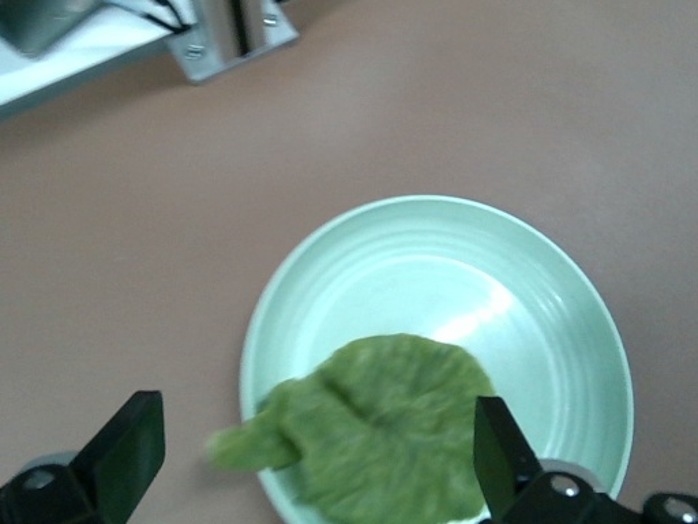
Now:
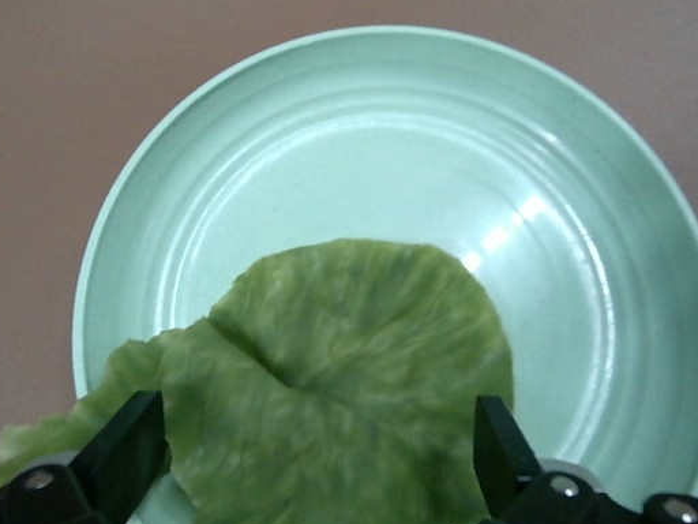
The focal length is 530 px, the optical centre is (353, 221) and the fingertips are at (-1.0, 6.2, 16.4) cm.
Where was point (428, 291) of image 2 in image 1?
[454, 375]
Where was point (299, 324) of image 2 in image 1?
[373, 384]
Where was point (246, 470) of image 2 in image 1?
[338, 468]
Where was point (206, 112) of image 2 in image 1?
[325, 241]
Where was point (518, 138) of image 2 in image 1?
[511, 270]
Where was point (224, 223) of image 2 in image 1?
[330, 311]
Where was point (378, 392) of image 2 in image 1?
[418, 433]
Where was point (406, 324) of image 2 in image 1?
[439, 393]
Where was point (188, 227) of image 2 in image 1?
[310, 312]
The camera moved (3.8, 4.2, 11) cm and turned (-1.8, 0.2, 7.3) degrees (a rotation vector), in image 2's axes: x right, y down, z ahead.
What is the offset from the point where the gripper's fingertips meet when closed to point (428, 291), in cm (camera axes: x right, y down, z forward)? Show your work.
In image 1: (454, 375)
Lens distortion: small
Corrected for the turn = (454, 375) rotated by (1.8, -0.2, -7.3) degrees = (469, 343)
Shift in y = 343 - 291 = 52 px
Pixels from centre = 343 - 221 = 122 px
Depth = (focal length * move down - pixels from centre * move ahead) / shift = (530 * 4.2 - 122 * 11) / 52 = (2226 - 1342) / 52 = 884 / 52 = 17.0 cm
Right of the camera = (x - centre x) * depth / focal length = (428 - 353) * 17.0 / 530 = 2.4 cm
Down from the camera = (y - centre y) * depth / focal length = (291 - 221) * 17.0 / 530 = 2.2 cm
Offset = (right, down, depth) - fingertips = (2.4, 2.2, 17.0) - (-1.0, 6.2, 16.4) = (3.4, -4.0, 0.6) cm
Would the fingertips close on that exact spot? no
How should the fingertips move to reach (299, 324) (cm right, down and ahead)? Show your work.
In image 1: (373, 384)
Lens distortion: small
Corrected for the turn = (373, 384) rotated by (1.8, -0.2, -7.3) degrees = (390, 362)
Shift in x = 390 - 299 = 91 px
Pixels from centre = 390 - 353 = 37 px
Depth = (focal length * move right - pixels from centre * move ahead) / shift = (530 * 3.8 - 37 * 11) / 91 = (2014 - 407) / 91 = 1607 / 91 = 17.7 cm
Right of the camera = (x - centre x) * depth / focal length = (299 - 353) * 17.7 / 530 = -1.8 cm
Down from the camera = (y - centre y) * depth / focal length = (324 - 221) * 17.7 / 530 = 3.4 cm
Offset = (right, down, depth) - fingertips = (-1.8, 3.4, 17.7) - (-1.0, 6.2, 16.4) = (-0.8, -2.8, 1.3) cm
Would the fingertips close on that exact spot? no
